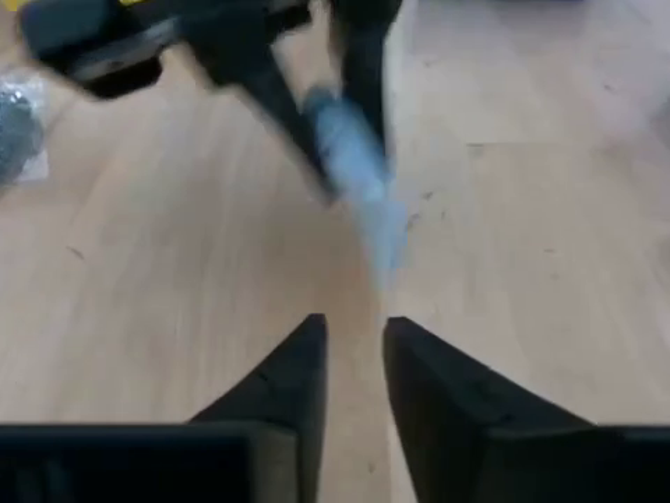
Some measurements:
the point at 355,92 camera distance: 16 centimetres
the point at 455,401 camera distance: 7 centimetres
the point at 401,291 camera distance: 17 centimetres
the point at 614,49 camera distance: 30 centimetres
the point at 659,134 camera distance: 24 centimetres
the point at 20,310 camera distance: 17 centimetres
